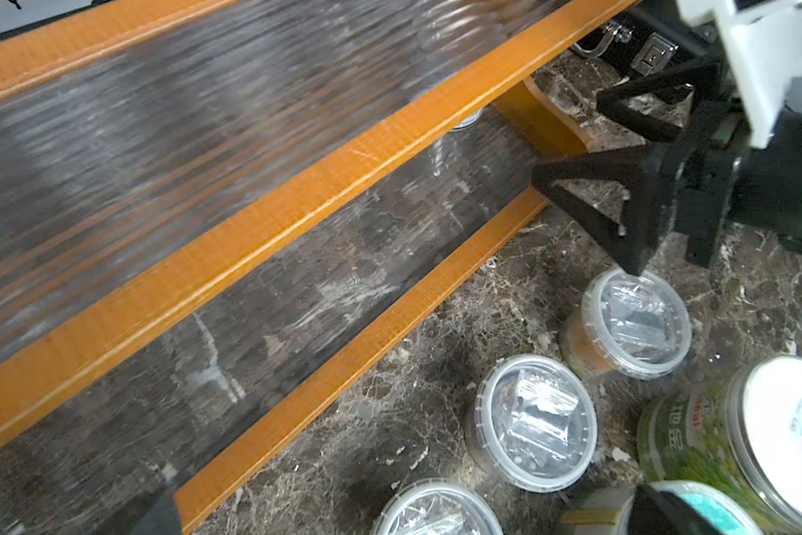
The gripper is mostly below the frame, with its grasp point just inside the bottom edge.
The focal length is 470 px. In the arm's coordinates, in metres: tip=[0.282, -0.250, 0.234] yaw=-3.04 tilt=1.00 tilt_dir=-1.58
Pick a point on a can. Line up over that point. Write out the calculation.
Can: pixel (774, 434)
Spot straight below the gripper: (347, 528)
Error right in the image: about 0.216 m
Error up in the image: about 0.038 m
Image right, in the arm's axes = (cos(yaw), sin(yaw)) = (cos(-3.04), sin(-3.04)) = (-0.995, -0.101)
Image up, in the arm's axes = (-sin(yaw), cos(yaw)) = (0.101, -0.995)
Move = error right * image right + error up * image up = 0.216 * (-0.995, -0.101) + 0.038 * (0.101, -0.995) = (-0.211, -0.060) m
New position = tip + move = (0.282, -0.250) + (-0.211, -0.060) = (0.071, -0.310) m
Distance to move = sqrt((-0.211)^2 + (-0.060)^2) = 0.219 m
Lined up before the move (within 0.02 m)? 0.219 >= 0.02, so no
